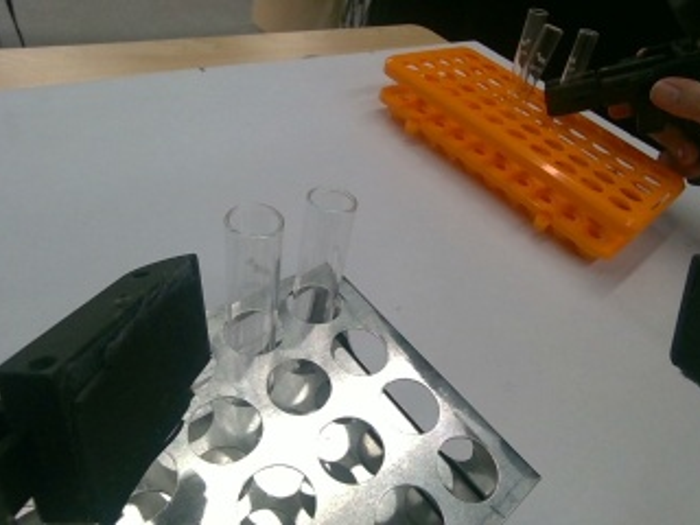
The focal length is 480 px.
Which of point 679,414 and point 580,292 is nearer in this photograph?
point 679,414

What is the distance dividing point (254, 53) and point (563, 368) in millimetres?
435

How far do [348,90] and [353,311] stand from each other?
0.335m

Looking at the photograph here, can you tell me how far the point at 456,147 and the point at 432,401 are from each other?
0.274 meters

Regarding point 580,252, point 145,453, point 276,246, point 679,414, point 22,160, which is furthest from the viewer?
point 580,252

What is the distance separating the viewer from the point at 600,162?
1.138 feet

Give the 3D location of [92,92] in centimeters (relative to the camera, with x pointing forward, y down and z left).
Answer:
(35.8, -12.3, 18.5)

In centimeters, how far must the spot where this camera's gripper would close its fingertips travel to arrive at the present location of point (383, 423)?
5.2

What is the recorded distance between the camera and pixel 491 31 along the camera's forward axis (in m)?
1.276

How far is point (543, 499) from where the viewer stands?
206 mm

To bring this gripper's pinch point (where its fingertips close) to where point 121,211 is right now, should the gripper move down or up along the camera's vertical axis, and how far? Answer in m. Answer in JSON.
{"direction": "up", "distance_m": 0.031}

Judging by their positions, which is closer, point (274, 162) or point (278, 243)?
point (278, 243)

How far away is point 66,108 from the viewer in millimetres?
339

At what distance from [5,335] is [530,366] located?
25.3cm

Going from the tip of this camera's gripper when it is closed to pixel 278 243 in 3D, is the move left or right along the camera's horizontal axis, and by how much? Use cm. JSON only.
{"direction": "left", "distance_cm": 3.8}

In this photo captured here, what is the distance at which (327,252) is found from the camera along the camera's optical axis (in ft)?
0.484

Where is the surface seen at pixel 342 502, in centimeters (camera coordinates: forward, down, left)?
(11.9, 6.0, 0.2)

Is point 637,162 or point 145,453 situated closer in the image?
point 145,453

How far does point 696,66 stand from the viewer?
0.998 feet

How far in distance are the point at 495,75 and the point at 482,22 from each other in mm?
1020

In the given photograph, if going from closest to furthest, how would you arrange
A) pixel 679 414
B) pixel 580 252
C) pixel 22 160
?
pixel 679 414, pixel 22 160, pixel 580 252

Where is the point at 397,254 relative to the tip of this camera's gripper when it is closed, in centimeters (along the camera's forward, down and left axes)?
(19.0, -0.7, -1.1)

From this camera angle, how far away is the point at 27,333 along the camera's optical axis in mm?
217

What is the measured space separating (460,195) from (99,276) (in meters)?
0.247

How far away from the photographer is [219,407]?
131 mm

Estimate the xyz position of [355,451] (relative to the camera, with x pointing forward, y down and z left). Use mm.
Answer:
(129, 51, -2)

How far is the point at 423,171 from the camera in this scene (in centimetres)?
37.5
